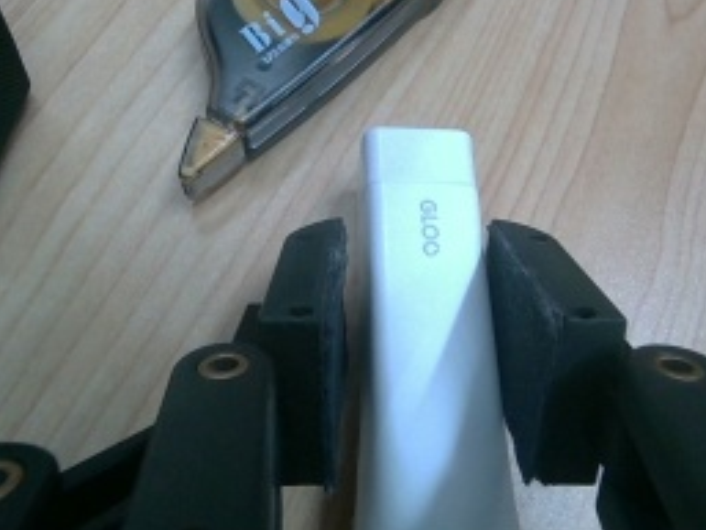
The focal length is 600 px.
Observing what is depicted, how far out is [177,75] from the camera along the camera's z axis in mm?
131

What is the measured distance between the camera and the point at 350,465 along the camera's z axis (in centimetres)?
9.0

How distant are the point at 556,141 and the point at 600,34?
37 mm

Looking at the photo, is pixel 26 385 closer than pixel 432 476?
No

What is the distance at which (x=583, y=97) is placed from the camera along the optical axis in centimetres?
13.7

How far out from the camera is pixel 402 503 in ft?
0.256

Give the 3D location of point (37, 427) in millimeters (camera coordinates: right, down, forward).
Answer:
(-53, 27, 100)

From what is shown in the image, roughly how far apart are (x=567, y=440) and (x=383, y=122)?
79mm

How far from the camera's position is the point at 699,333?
11.5cm

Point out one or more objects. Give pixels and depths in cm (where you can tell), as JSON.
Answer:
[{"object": "clear grey correction-tape dispenser", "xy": [328, 6]}, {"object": "white glue stick", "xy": [418, 171], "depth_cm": 9.8}]

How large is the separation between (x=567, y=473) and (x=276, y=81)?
0.086m

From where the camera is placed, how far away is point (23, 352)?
105mm

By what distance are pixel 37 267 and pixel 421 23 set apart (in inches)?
3.97

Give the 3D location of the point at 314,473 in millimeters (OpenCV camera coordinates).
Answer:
(-5, 27, 77)

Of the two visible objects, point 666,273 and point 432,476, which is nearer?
point 432,476

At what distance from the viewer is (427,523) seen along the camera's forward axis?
7.7cm

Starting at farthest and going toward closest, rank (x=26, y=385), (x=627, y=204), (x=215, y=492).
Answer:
(x=627, y=204)
(x=26, y=385)
(x=215, y=492)

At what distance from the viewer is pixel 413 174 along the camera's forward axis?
0.097 meters
